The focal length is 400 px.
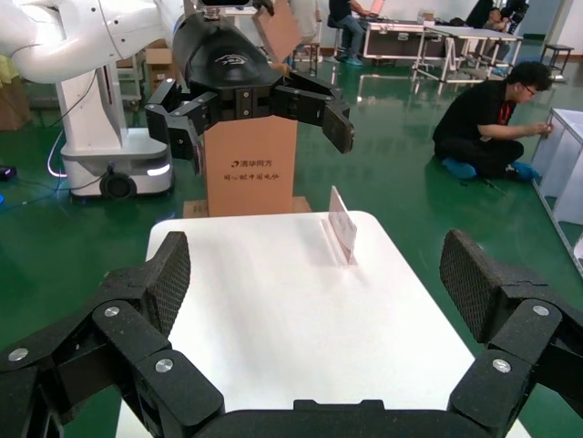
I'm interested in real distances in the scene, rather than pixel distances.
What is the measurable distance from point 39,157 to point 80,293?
1.734 m

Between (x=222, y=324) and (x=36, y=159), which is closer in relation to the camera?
(x=222, y=324)

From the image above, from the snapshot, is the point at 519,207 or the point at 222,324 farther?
the point at 519,207

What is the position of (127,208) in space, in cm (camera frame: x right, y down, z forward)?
(-98.9, -6.2, 238.8)

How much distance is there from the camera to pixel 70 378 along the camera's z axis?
9.1cm

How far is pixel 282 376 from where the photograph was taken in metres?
0.591

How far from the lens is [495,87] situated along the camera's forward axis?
8.419 feet

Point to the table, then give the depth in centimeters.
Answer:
(267, 301), 72.2 centimeters

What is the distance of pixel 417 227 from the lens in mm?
2357

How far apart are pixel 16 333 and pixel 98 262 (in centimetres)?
47.7

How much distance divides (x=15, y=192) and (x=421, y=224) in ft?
8.493

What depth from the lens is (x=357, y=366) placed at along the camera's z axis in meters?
0.602

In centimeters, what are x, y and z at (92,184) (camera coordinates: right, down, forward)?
(-125.3, -21.5, 249.7)

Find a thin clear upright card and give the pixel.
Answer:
(342, 224)

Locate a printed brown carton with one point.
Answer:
(250, 165)

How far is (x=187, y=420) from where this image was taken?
70 mm

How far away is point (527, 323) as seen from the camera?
0.310ft

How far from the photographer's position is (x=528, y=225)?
236.4 cm

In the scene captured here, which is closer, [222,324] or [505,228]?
[222,324]
